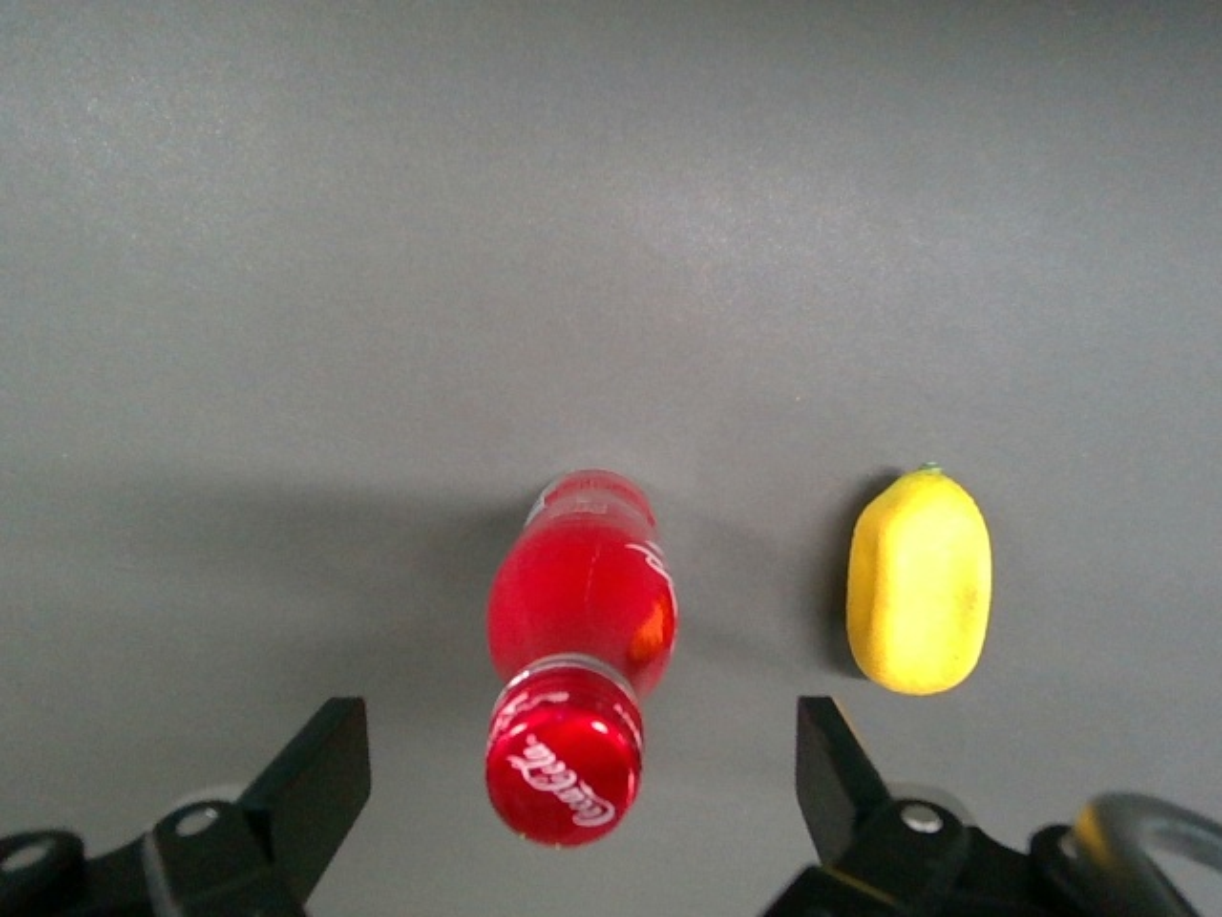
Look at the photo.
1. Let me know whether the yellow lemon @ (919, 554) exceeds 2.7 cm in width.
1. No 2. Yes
2
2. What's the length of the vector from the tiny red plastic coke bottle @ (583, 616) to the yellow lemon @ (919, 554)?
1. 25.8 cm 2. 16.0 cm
2
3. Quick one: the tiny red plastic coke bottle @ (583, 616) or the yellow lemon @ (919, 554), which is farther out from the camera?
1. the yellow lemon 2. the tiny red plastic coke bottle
1
